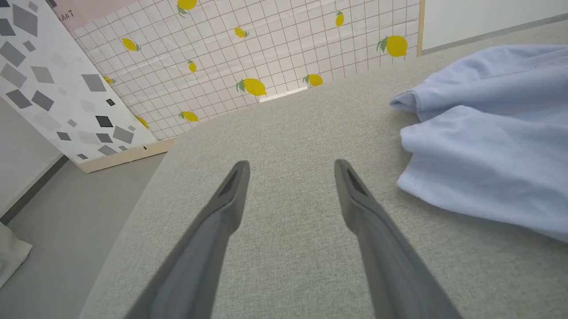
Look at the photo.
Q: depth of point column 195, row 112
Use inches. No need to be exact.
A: ~39 in
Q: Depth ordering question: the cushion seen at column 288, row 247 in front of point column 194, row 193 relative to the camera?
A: yep
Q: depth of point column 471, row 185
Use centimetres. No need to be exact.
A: ~16 cm
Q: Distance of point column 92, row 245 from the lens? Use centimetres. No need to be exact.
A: ~80 cm
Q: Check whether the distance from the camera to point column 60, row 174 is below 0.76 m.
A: nope
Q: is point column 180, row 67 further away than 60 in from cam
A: nope
